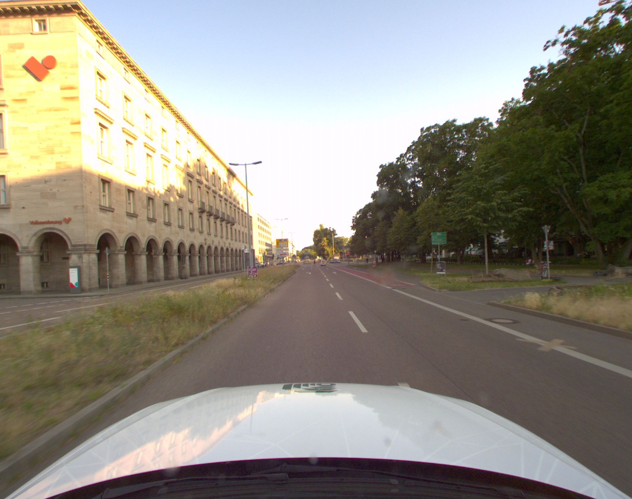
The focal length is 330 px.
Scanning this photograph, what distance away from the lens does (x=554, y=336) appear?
6.46 m

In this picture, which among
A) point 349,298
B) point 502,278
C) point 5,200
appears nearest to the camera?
point 349,298

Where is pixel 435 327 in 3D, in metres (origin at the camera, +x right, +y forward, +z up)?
(2.69, 7.43, -1.76)

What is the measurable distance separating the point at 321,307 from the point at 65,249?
25422 millimetres

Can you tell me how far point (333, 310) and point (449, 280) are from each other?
43.9ft

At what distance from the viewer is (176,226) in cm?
3810

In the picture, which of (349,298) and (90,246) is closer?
(349,298)

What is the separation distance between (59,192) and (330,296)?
69.9ft

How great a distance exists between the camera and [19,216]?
880 inches

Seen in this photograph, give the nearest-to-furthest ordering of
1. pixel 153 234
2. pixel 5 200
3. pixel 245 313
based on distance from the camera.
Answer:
pixel 245 313 < pixel 5 200 < pixel 153 234

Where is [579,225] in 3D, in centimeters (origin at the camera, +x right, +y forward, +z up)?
(1714, 2195, 148)

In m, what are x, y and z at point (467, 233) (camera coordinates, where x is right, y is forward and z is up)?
(16.61, 36.72, 1.69)

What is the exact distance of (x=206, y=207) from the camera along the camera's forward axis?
49745mm

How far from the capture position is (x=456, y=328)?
24.3 ft

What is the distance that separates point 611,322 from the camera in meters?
6.96

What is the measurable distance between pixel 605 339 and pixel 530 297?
3.60 metres

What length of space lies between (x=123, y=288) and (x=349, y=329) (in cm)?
2585

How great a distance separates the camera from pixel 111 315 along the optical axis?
711 centimetres

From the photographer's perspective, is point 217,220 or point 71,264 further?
point 217,220

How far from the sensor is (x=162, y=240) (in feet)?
113

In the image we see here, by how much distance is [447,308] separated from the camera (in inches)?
411

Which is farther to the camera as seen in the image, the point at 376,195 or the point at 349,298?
the point at 376,195

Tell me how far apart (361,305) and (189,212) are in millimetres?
36927
